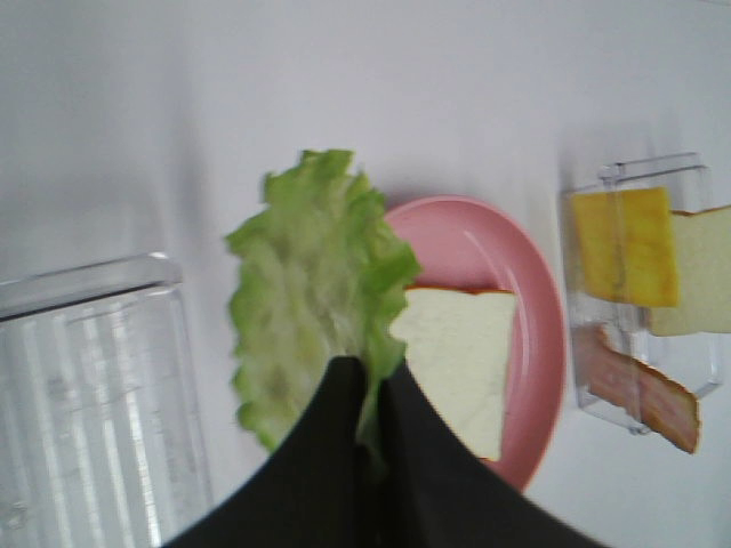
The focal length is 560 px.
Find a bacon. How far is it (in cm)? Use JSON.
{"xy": [618, 377], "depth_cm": 41.7}
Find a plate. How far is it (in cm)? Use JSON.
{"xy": [468, 244], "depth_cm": 37.0}
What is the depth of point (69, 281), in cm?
24.7
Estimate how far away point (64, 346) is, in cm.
24.6
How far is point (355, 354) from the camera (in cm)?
11.5
